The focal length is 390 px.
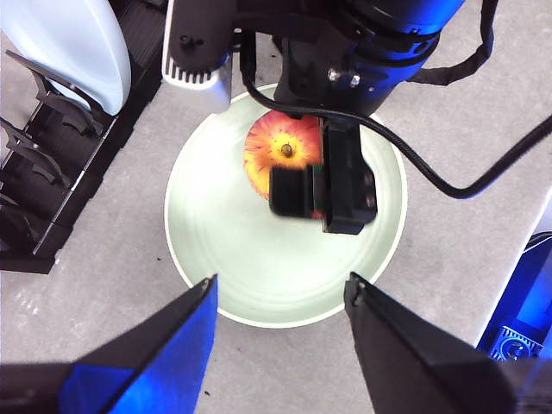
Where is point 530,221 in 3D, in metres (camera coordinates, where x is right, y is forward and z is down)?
(0.177, 0.280, 0.010)

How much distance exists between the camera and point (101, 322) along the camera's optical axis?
1.193ft

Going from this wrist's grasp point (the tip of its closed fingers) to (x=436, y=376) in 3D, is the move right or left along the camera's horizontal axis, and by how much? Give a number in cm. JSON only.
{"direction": "right", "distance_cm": 2.9}

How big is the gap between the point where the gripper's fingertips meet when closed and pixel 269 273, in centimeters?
19.1

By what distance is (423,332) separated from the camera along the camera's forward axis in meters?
0.09

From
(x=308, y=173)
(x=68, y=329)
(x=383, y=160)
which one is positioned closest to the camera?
(x=308, y=173)

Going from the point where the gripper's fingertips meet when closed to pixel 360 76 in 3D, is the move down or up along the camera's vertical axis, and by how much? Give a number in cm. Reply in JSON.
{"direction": "up", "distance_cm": 8.6}

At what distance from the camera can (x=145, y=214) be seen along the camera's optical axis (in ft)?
1.24

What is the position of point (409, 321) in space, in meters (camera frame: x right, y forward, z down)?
(0.031, 0.096, 0.028)

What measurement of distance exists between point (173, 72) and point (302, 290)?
19.4 centimetres

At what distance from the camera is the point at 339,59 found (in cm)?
17.2

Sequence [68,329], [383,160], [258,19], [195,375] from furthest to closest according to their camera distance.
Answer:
[68,329], [383,160], [258,19], [195,375]

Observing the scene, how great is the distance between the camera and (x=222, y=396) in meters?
0.32

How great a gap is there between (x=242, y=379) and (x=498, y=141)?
271 mm

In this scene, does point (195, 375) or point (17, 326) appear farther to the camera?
point (17, 326)

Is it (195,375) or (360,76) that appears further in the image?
(360,76)

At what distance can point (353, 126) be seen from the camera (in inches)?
8.58

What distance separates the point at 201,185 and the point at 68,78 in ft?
0.52

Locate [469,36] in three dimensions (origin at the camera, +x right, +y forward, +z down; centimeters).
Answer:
(15.3, 32.2, -14.0)

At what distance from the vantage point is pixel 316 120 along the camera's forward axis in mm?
255

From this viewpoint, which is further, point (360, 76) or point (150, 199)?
point (150, 199)

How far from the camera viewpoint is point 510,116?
0.30 m

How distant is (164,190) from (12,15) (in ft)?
0.77

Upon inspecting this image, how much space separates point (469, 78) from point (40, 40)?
390 mm

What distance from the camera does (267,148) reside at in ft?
0.86

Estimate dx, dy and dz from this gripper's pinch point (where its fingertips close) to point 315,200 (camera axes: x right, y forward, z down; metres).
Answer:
(0.018, 0.077, -0.031)

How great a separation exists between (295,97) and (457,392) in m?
0.17
